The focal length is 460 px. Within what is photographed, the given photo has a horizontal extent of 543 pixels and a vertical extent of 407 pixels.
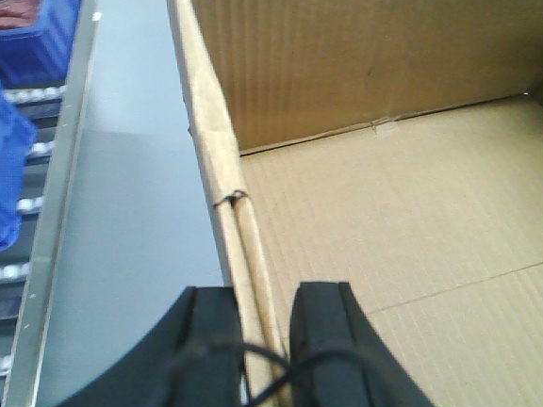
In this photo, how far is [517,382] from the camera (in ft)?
0.947

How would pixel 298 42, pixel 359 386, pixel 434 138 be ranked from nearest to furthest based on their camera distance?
pixel 359 386 < pixel 298 42 < pixel 434 138

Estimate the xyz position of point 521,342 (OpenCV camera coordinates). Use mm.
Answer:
(155, 86, 300)

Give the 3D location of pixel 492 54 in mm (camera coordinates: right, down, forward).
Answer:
(159, -108, 339)

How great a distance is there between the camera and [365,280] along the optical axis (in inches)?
12.31

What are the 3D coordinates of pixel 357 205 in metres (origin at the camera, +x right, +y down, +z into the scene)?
(0.063, 0.002, 0.344)

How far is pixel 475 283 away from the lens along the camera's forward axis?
1.036ft

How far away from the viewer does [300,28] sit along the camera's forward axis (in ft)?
0.898

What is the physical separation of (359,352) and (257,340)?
0.022 metres

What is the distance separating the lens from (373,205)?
34.4 cm

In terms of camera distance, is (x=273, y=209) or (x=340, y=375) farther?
(x=273, y=209)

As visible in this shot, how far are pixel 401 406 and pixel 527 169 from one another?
0.353 meters

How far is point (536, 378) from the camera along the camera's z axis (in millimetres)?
291

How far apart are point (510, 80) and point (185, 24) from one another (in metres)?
0.315

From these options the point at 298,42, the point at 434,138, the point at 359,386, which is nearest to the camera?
the point at 359,386

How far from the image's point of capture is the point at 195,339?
0.295 ft

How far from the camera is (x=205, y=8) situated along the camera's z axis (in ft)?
0.785

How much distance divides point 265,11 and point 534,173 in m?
0.251

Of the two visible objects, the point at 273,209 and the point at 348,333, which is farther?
the point at 273,209

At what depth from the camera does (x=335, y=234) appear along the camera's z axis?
333 millimetres

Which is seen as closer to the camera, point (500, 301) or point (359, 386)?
point (359, 386)

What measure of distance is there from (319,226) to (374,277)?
0.052m
